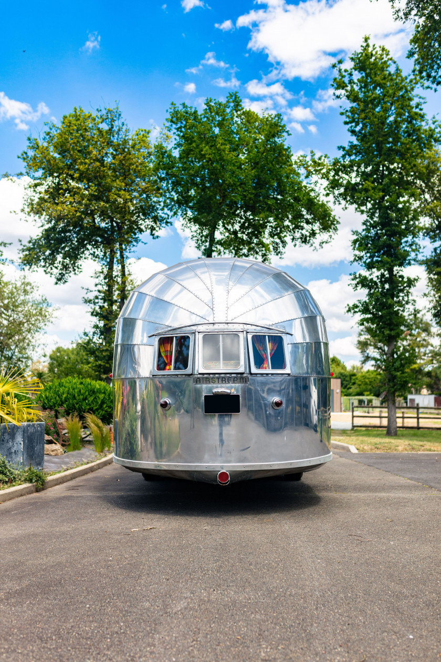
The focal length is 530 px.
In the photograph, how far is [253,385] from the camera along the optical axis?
654 cm

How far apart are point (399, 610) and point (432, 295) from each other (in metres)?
26.3

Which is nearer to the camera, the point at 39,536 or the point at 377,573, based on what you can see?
the point at 377,573

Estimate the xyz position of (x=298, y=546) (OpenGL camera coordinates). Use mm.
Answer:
(783, -2143, -5242)

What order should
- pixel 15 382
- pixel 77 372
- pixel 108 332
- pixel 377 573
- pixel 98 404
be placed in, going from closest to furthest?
pixel 377 573 < pixel 15 382 < pixel 98 404 < pixel 108 332 < pixel 77 372

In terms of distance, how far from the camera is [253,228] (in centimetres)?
3131

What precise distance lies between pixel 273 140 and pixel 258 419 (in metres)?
26.3

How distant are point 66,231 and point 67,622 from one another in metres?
29.2

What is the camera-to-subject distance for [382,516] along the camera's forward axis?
6.54 m

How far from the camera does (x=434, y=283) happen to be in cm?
2577

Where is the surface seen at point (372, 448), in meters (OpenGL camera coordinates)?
(4.48, -3.46, -15.49)

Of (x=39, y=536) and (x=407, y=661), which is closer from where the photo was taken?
(x=407, y=661)

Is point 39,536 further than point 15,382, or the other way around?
point 15,382

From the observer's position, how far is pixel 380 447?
51.6 feet

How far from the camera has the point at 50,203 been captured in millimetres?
28891

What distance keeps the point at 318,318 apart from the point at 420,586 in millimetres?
4106

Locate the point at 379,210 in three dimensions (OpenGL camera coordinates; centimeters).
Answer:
(698, 526, -2305)

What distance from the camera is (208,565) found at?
15.1 ft

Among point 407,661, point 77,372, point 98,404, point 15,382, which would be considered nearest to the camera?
point 407,661

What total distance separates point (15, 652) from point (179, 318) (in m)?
4.39

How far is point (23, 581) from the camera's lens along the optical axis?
427 cm

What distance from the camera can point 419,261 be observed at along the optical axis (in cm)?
2561

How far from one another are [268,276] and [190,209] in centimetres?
2422
